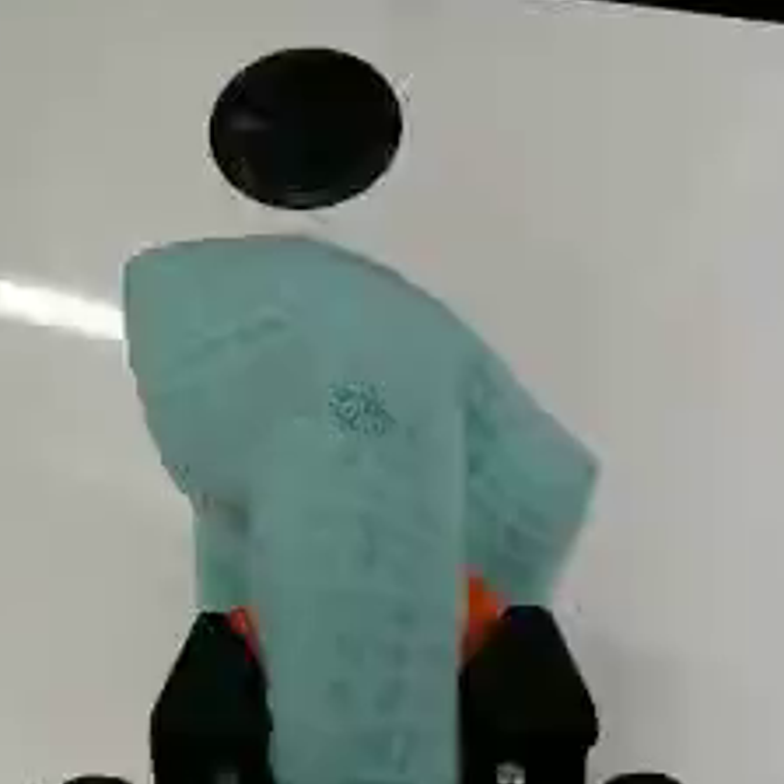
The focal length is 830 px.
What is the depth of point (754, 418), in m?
0.33
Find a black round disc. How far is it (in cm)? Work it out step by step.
Pixel: (309, 120)
Endpoints: (211, 129), (400, 129)
Size in pixels = 400 − 211 = 189 px
Real size ≈ 8.8 cm
Distance = focal length × real size / size in pixels = 830 × 8.8 / 189 = 38.6 cm
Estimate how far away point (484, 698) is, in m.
0.12
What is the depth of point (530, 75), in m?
0.39
